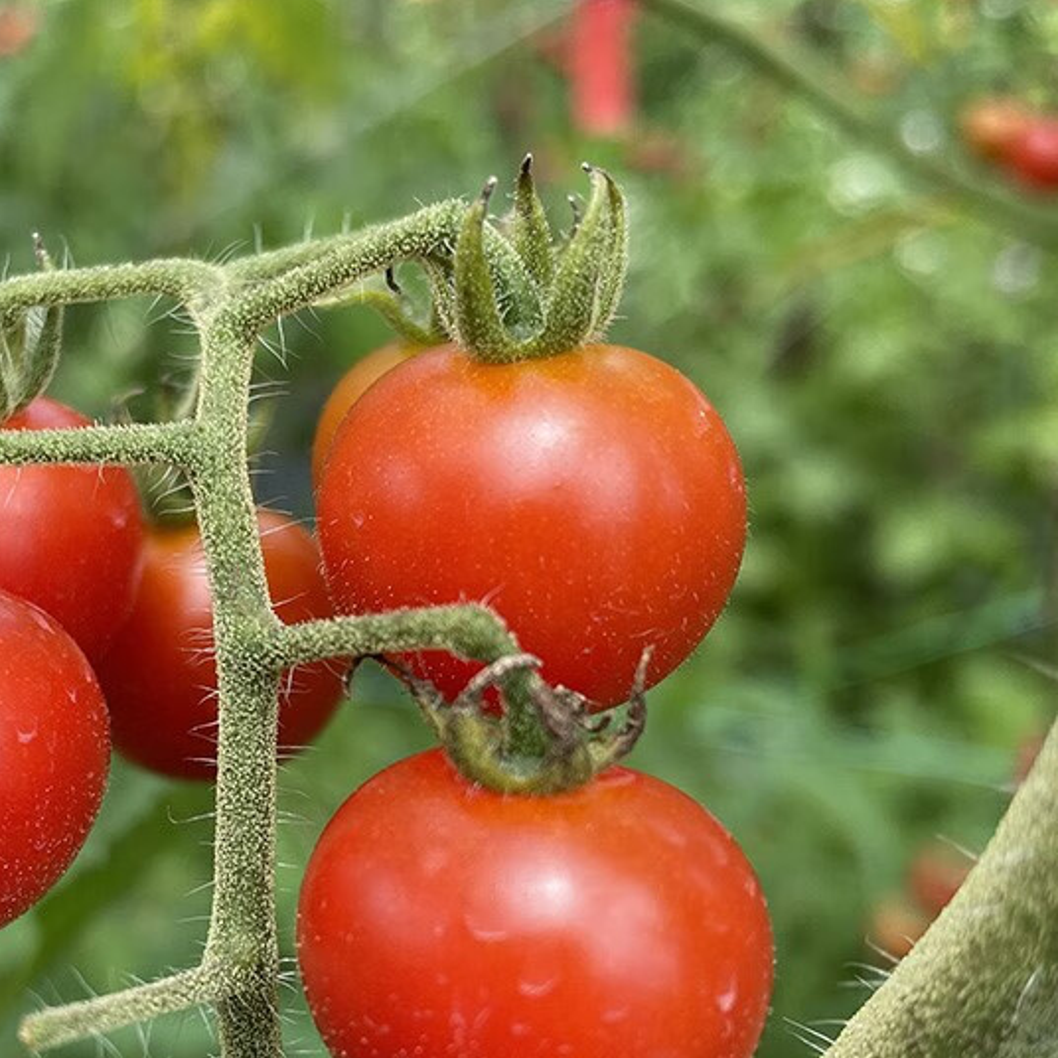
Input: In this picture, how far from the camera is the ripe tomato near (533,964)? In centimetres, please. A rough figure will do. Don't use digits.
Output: Sixteen centimetres
